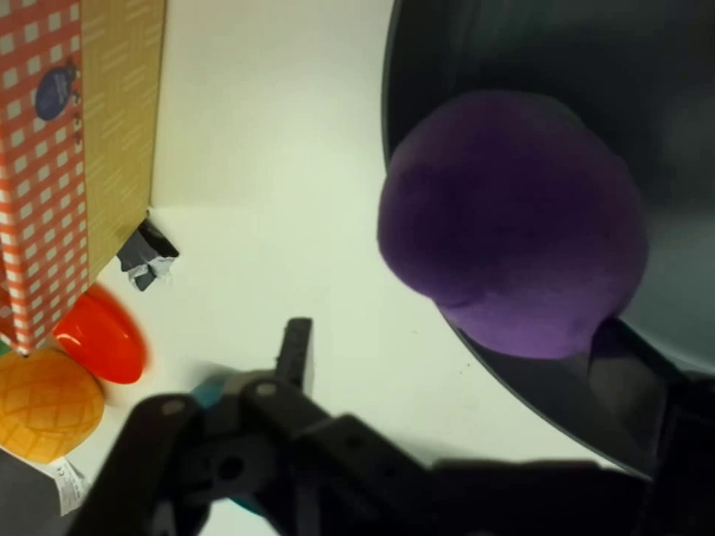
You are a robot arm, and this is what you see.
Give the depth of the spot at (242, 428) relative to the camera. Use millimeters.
113 mm
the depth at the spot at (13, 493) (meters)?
1.37 m
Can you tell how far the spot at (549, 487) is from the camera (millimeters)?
92 mm
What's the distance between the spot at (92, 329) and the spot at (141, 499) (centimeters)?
35 cm
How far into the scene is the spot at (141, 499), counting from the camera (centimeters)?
8 cm
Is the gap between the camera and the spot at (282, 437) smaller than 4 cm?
no
